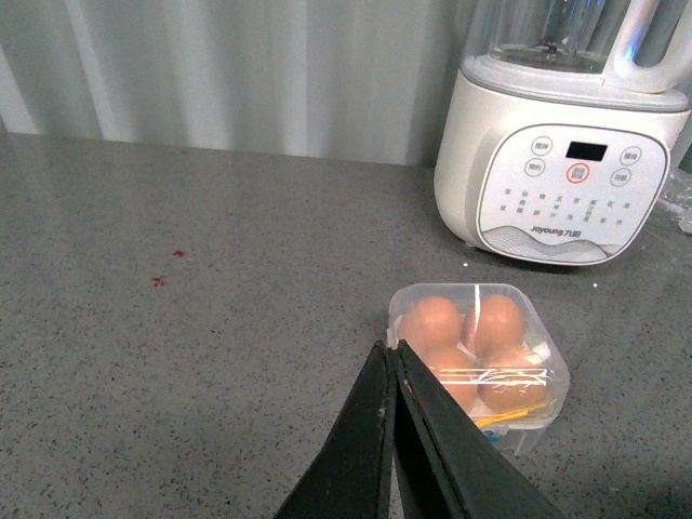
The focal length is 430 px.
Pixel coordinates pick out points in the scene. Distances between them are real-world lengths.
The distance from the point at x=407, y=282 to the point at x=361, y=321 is 7.4 cm.
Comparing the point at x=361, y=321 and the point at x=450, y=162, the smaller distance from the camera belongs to the point at x=361, y=321.
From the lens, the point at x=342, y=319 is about 35.9 cm away.
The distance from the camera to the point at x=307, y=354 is 32.3 cm.
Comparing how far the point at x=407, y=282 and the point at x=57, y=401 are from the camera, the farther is the point at x=407, y=282.
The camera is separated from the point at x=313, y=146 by 66.2 cm.
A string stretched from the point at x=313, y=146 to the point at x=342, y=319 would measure 38.2 cm.
